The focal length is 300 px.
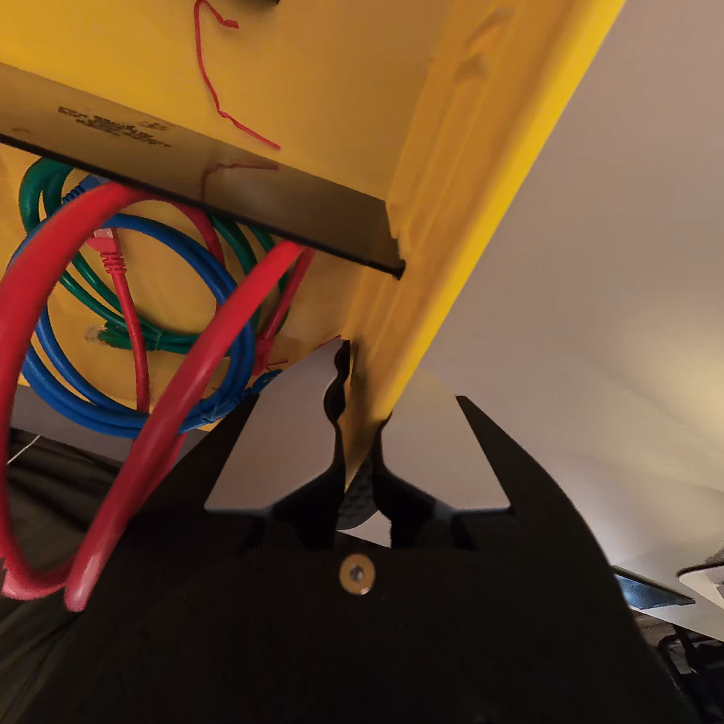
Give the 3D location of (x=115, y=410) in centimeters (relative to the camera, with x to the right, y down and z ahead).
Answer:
(-13.3, 2.6, 16.4)

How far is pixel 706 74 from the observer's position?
0.11 meters

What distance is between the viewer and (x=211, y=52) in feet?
0.38

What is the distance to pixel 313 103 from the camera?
12.3 cm

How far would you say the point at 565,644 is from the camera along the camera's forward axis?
0.140 ft

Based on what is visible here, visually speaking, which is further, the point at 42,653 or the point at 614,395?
the point at 42,653

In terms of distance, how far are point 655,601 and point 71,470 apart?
85.4cm

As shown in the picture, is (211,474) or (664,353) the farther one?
(664,353)

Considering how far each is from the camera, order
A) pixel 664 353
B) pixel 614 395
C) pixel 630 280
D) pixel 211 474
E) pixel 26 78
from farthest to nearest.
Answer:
pixel 614 395 → pixel 664 353 → pixel 630 280 → pixel 26 78 → pixel 211 474

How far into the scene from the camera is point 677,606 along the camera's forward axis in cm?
48.9

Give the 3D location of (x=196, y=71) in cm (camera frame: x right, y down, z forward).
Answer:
(-6.5, -11.5, 12.0)

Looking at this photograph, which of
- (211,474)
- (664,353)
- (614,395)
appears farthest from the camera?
(614,395)

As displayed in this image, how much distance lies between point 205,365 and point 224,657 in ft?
0.17

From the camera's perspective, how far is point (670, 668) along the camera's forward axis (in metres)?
1.36

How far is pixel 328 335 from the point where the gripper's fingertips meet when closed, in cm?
4.4

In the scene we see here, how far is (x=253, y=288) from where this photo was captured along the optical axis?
8.0 cm

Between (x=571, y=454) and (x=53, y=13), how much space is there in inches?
14.69

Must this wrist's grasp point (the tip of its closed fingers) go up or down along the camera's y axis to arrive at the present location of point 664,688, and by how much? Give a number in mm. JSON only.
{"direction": "down", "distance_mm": 52}

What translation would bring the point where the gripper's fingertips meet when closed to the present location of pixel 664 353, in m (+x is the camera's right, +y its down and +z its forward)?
(0.180, 0.002, 0.034)

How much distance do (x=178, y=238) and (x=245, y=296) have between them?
0.09 meters

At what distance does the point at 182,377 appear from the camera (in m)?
0.07

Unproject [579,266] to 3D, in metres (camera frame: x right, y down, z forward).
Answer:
(0.110, -0.048, 0.153)

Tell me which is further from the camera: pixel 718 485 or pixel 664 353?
pixel 718 485

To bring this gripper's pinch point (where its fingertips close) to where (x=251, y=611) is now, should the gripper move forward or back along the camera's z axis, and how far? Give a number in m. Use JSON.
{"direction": "back", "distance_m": 0.099}

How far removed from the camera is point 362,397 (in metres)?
0.10

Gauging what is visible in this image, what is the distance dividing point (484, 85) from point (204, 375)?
87 mm

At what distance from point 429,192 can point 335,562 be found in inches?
3.45
